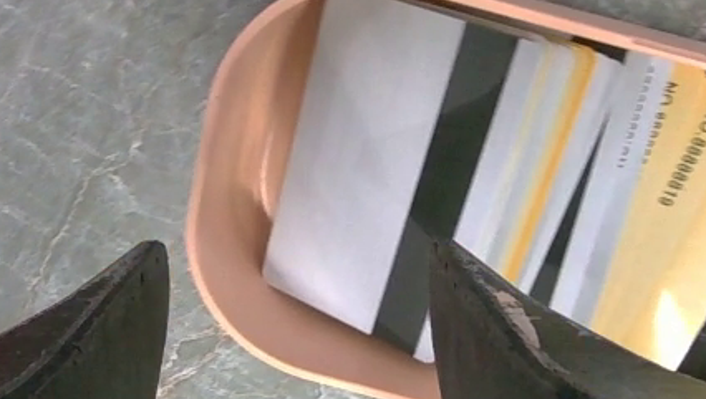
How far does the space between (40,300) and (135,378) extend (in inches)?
5.41

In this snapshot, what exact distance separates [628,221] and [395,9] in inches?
2.99

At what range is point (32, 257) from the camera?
0.746 feet

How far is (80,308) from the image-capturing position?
0.10 m

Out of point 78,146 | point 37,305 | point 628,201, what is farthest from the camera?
point 37,305

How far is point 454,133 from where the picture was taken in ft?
0.56

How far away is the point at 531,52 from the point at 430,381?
0.283 feet

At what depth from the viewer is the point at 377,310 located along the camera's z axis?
18.9cm

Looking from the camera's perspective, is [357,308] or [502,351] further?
[357,308]

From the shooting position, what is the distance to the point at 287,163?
0.19 m

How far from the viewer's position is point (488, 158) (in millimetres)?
171

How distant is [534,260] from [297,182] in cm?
6.4

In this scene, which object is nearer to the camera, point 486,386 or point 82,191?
point 486,386

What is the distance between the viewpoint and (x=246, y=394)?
0.788 ft

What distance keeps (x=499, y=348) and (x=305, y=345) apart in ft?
0.33

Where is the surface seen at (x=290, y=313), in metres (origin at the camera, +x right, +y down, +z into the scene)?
(-0.017, 0.031, 0.195)

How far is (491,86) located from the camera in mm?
164

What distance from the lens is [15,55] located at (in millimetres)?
202

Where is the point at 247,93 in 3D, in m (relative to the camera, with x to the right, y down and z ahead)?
(-0.026, -0.026, 0.172)

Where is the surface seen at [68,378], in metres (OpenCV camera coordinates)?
(-0.033, 0.021, 0.083)

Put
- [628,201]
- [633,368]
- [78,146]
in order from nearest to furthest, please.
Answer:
[633,368] → [628,201] → [78,146]

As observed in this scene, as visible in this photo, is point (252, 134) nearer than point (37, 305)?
Yes

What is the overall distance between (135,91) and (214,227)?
53mm
